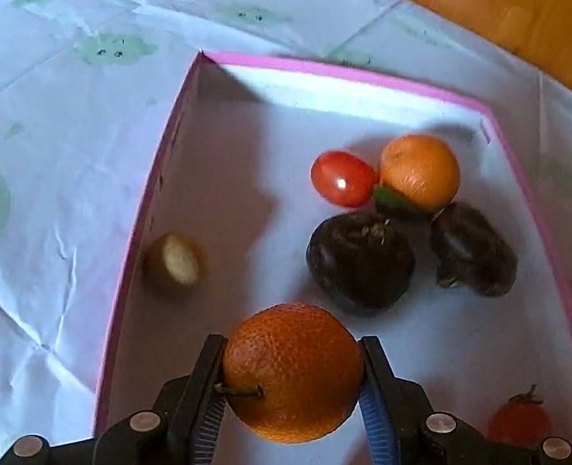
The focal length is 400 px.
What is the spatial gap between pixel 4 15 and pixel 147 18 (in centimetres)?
16.3

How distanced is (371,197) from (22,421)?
0.575ft

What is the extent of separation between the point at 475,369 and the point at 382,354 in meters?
0.08

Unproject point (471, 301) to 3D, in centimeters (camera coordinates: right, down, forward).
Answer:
(8.8, 3.3, 17.3)

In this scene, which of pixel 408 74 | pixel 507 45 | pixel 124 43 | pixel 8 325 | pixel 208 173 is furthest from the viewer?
pixel 507 45

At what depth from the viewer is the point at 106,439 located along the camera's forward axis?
0.07 meters

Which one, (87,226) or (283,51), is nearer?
(87,226)

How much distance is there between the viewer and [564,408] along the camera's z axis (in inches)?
5.27

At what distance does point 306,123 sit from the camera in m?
0.22

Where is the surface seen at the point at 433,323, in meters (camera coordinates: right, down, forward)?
(0.064, 0.040, 0.163)

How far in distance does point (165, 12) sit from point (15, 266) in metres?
0.24

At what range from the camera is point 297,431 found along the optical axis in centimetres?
9.3

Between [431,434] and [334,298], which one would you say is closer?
[431,434]

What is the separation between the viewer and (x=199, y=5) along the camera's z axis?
298 mm

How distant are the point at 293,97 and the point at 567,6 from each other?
37.8cm

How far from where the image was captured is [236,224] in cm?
17.5

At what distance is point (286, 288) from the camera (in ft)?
0.53

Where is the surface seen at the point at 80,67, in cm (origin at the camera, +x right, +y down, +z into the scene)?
(-14.2, -11.5, 23.2)

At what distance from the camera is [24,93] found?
0.691ft

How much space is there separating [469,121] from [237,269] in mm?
178

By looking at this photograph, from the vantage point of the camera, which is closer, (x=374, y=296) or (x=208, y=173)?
(x=374, y=296)

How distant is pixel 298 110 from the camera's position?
0.23 metres

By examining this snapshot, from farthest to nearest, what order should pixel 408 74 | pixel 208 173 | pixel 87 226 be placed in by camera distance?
pixel 408 74
pixel 208 173
pixel 87 226
